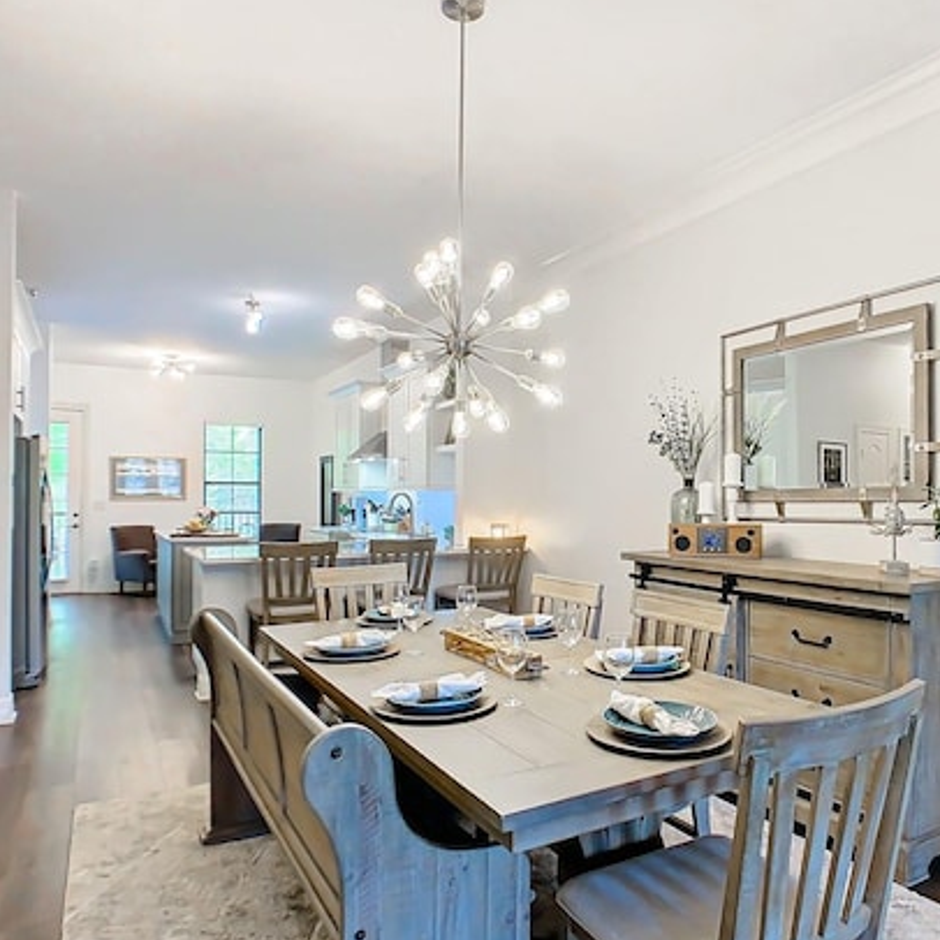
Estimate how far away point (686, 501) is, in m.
3.812
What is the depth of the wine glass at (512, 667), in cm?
222.9
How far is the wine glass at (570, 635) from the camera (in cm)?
246.3
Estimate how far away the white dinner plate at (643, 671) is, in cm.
223.9
